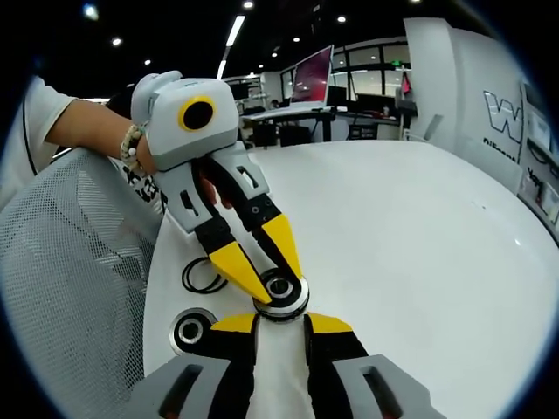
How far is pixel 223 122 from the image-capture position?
10.8 cm

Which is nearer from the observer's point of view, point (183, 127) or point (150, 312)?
point (183, 127)

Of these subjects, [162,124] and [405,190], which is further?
[405,190]

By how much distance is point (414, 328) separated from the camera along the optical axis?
9.6 centimetres

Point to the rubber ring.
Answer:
(300, 305)

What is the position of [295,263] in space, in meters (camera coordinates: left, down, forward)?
(-0.009, 0.030, 0.127)

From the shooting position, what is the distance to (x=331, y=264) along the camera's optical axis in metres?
0.161

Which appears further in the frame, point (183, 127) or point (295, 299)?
point (295, 299)

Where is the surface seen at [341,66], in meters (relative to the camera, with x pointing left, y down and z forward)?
(-1.134, -2.927, 2.474)

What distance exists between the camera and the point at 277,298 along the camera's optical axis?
11.9 centimetres

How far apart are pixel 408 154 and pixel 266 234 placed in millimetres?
528

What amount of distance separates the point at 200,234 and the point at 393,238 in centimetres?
18.6

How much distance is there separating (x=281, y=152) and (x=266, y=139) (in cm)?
237.6

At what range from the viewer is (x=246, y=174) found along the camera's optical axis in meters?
0.144

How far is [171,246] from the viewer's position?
7.74 inches

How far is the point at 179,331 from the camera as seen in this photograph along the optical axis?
9.8cm

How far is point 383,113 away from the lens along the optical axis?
1745mm

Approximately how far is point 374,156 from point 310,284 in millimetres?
387
